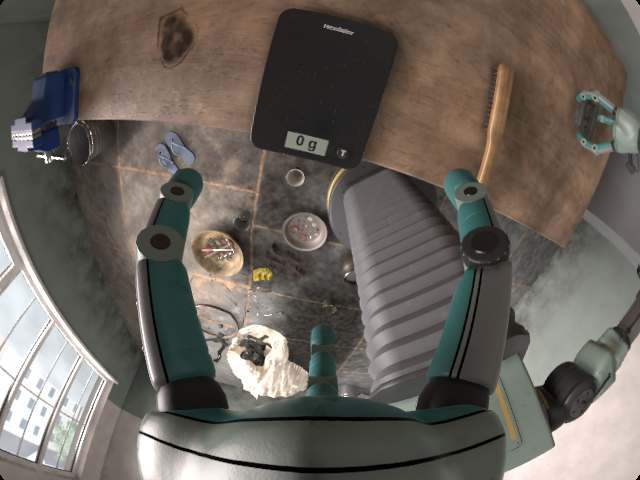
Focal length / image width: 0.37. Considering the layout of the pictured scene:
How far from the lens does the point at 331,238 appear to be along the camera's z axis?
1.486 metres

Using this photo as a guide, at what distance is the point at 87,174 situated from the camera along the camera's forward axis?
1.187 m

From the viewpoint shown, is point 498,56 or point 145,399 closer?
point 498,56

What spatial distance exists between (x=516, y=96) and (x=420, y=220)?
39.5 cm

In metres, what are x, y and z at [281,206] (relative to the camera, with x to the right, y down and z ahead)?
(-0.224, -0.195, 1.369)

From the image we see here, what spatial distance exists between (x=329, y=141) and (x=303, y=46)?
0.476 feet

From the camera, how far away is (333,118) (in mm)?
305

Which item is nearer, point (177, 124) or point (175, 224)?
point (175, 224)

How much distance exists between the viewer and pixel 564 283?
4.468 feet

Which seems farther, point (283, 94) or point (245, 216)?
point (245, 216)

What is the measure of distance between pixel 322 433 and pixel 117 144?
72.64 inches

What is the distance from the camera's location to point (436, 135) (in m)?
0.325

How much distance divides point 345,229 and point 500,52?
98.2cm

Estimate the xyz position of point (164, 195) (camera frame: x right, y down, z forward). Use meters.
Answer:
(-0.065, -0.019, 0.084)

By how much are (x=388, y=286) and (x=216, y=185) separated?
1174 mm

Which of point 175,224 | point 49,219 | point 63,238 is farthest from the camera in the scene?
point 63,238

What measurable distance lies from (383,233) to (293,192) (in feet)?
2.582

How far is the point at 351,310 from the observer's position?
186.5cm

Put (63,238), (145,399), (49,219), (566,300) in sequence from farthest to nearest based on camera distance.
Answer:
(145,399)
(566,300)
(63,238)
(49,219)

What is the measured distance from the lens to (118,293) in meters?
1.918

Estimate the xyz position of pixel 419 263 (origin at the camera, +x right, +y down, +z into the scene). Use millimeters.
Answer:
(216, 51, 487)

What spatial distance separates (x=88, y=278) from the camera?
5.115 feet

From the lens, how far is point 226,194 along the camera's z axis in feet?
4.348
